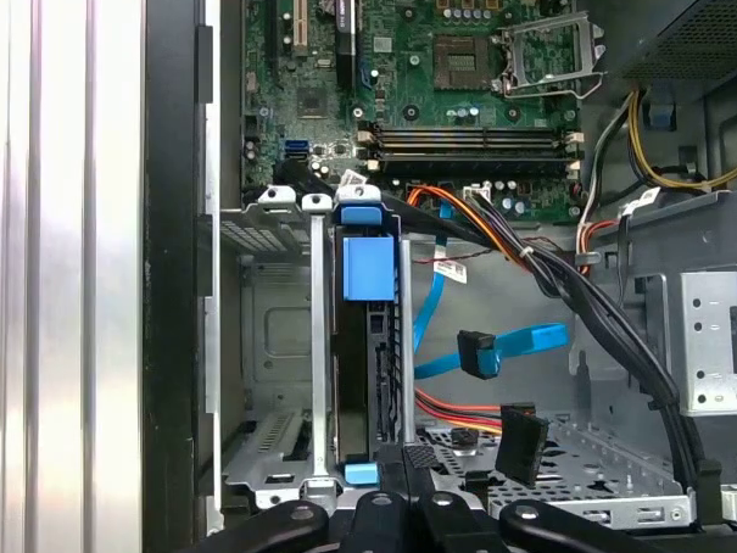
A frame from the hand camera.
Question: Can you tell how far the point at x=487, y=88 is from the camera in centimeters?
Answer: 35.2

Question: What depth would a depth sensor at the camera report for the point at x=601, y=167 in centimeters?
Answer: 35.3

Question: camera to the point at x=389, y=425 distance pls
I need it in centimeters.
Answer: 20.4

Question: I'd like to know how much farther the point at x=15, y=407 is than the point at x=713, y=213 from where the camera is. I need it in centimeters.
Answer: 11.4

Question: From the camera, how far is the point at x=127, y=320 in centimeters?
Answer: 35.0

Question: How far would I have to move to get from the point at x=127, y=320 to the point at x=389, y=425 in a straight line in centimeters?
Answer: 23.7

